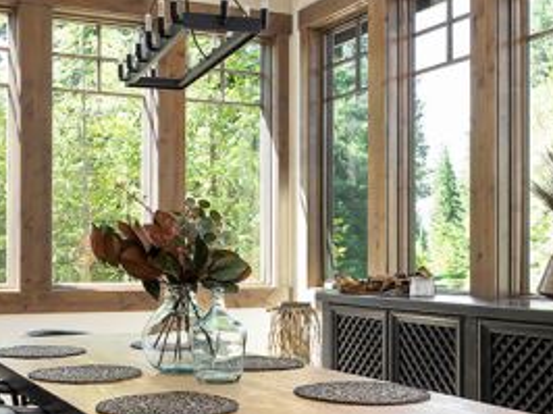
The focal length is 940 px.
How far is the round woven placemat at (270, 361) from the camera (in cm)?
323.2
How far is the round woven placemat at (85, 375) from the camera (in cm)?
292.8
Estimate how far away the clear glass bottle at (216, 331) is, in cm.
285.7
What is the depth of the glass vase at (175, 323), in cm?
298.4
